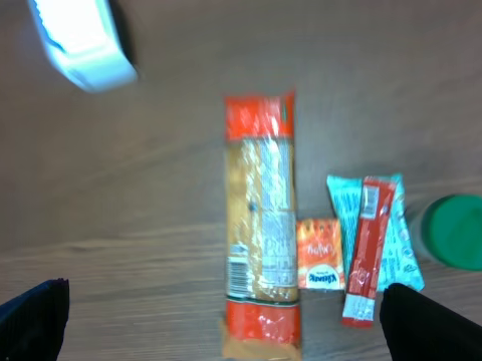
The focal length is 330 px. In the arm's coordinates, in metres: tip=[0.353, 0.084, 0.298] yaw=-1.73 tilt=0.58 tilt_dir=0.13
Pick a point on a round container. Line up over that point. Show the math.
Round container: pixel (463, 232)
Going straight down, the gripper lands at: (273, 240)
Gap right in the image ~ 0.164 m
Gap up in the image ~ 0.012 m
Image right, in the arm's axes = (cos(yaw), sin(yaw)) = (cos(-1.73), sin(-1.73)) = (-0.159, -0.987)
Image up, in the arm's axes = (-sin(yaw), cos(yaw)) = (0.987, -0.159)
Move = gap right * image right + gap up * image up = 0.164 * (-0.159, -0.987) + 0.012 * (0.987, -0.159) = (-0.014, -0.164) m
Target = tip + move = (0.353, 0.084) + (-0.014, -0.164) = (0.339, -0.080) m
Distance to move = sqrt((-0.014)**2 + (-0.164)**2) = 0.165 m
Lined up before the move (within 0.02 m)? 0.165 >= 0.02, so no
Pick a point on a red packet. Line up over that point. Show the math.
Red packet: pixel (378, 192)
Going straight down, the gripper lands at: (273, 240)
Gap right in the image ~ 0.110 m
Gap up in the image ~ 0.051 m
Image right, in the arm's axes = (cos(yaw), sin(yaw)) = (cos(-1.73), sin(-1.73)) = (-0.159, -0.987)
Image up, in the arm's axes = (-sin(yaw), cos(yaw)) = (0.987, -0.159)
Move = gap right * image right + gap up * image up = 0.110 * (-0.159, -0.987) + 0.051 * (0.987, -0.159) = (0.033, -0.117) m
Target = tip + move = (0.353, 0.084) + (0.033, -0.117) = (0.386, -0.033) m
Distance to move = sqrt(0.033**2 + (-0.117)**2) = 0.122 m
Lined up before the move (within 0.02 m)? 0.122 >= 0.02, so no
